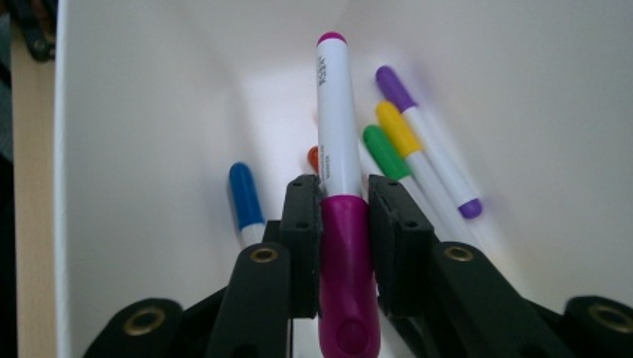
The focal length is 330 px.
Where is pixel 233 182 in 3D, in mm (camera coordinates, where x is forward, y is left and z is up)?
(214, 54, -3)

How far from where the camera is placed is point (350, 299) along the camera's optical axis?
0.083m

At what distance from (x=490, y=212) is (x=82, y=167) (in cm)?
21.4

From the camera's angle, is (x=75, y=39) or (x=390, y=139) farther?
(x=390, y=139)

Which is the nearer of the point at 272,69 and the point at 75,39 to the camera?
the point at 75,39

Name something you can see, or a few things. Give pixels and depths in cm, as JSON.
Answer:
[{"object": "magenta cap", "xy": [347, 252], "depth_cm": 8.9}]

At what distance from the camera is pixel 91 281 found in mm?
75

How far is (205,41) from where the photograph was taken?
21.6 cm

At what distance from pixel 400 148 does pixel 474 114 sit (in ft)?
0.164

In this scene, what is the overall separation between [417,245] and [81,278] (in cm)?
7.6

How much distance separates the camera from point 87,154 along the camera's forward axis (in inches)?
3.39

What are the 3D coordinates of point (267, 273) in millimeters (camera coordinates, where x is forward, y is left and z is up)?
(63, 9, -19)

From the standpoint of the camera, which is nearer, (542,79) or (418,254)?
(418,254)

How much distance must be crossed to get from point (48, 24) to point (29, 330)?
195 millimetres

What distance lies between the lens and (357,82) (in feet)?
0.855

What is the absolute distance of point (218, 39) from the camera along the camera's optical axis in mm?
221

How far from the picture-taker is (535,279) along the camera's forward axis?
192 millimetres

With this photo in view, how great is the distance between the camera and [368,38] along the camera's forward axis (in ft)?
0.821
